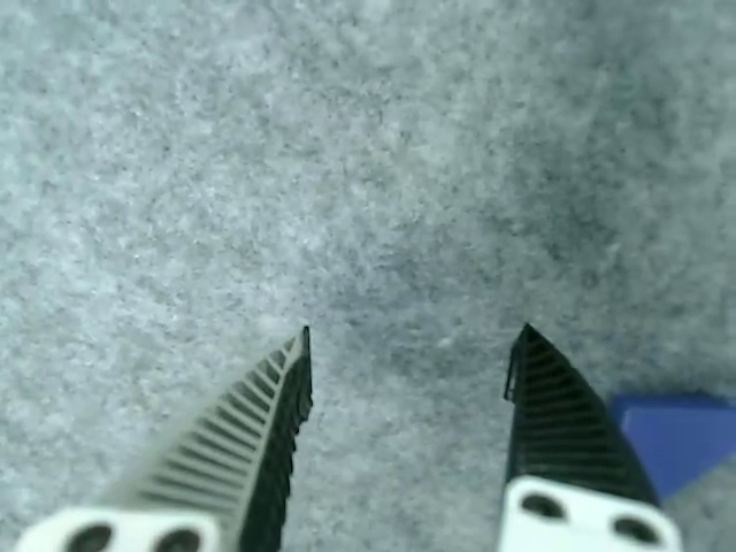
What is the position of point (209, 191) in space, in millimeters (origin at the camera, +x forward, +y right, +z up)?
(125, -38, 21)

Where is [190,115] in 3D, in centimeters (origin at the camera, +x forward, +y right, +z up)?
(11.9, -4.1, 3.7)

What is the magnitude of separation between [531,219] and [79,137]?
109 millimetres

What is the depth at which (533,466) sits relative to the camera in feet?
0.271

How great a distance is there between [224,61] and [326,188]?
0.036 meters

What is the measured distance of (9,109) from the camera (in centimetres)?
11.7

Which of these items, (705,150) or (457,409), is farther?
(457,409)

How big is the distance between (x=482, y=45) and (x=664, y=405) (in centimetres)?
10.7

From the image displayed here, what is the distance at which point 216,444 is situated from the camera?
0.089 metres

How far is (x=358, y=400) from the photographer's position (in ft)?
0.480

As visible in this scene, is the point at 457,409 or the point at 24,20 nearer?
the point at 24,20

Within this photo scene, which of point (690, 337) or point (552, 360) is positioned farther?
point (690, 337)

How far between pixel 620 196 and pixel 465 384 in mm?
64

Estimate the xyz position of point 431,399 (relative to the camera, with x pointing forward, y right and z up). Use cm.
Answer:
(14.7, 1.8, -3.4)

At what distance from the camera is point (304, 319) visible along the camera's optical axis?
13.7 centimetres

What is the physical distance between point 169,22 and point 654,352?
5.81 inches

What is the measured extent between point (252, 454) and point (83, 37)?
9.6cm

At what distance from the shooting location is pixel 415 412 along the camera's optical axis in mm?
148

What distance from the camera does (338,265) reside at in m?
0.132

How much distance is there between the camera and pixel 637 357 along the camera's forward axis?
14.5 centimetres

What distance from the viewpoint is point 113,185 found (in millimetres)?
124
